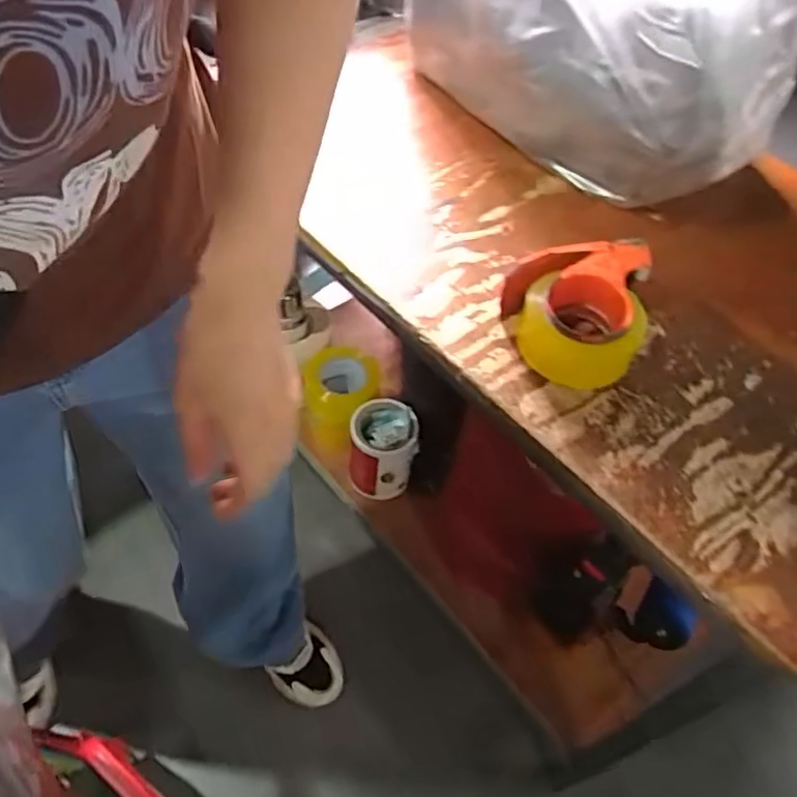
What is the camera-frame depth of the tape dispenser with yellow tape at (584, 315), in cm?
66.5
